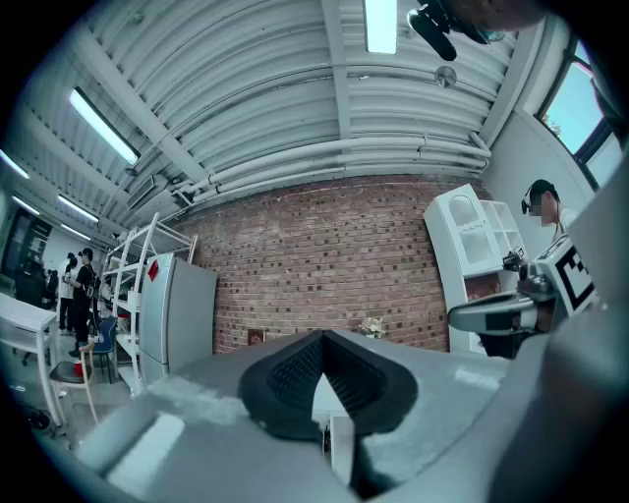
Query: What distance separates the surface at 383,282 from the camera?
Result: Roughly 44.0 inches from the viewpoint.
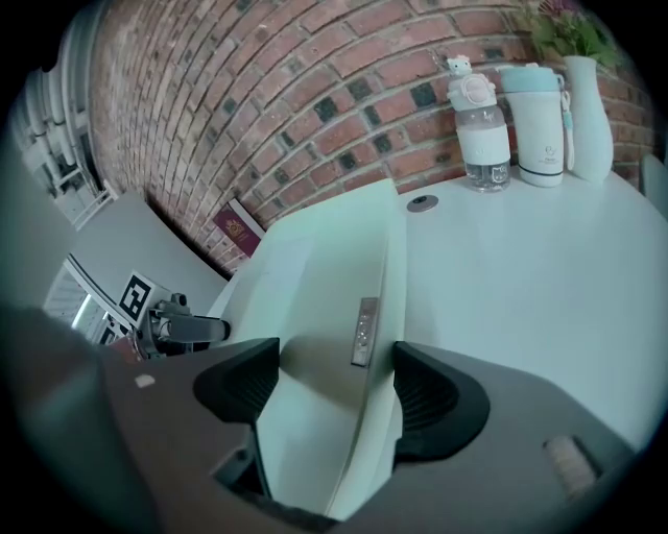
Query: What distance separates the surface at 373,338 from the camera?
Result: Roughly 2.7 inches from the viewpoint.
